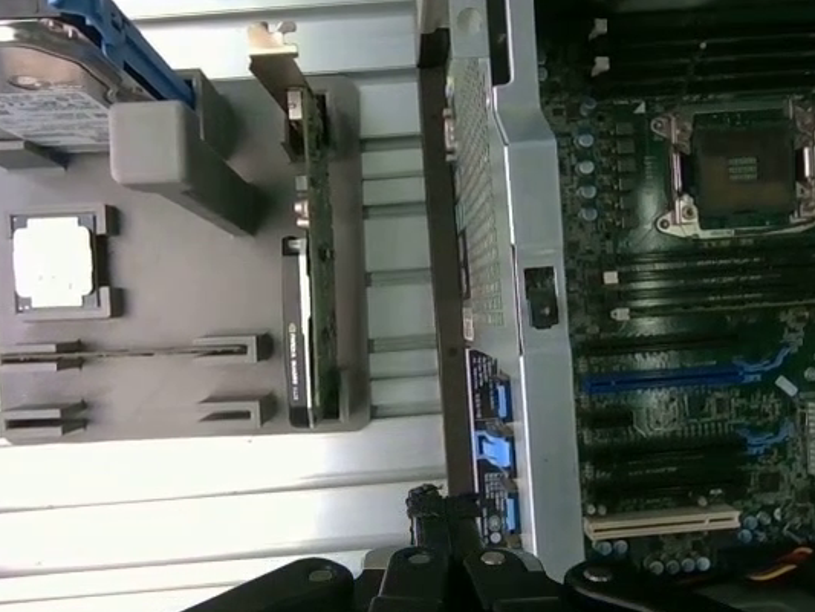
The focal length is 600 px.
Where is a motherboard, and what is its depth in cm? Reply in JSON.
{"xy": [716, 314], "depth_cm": 34.3}
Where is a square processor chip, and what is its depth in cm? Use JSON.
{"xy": [54, 259], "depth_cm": 33.5}
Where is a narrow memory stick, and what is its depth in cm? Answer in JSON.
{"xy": [123, 354], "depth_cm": 33.1}
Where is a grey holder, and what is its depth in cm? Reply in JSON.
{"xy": [198, 236], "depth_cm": 35.2}
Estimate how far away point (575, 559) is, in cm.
19.5
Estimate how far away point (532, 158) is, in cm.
19.0
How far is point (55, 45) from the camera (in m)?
0.214
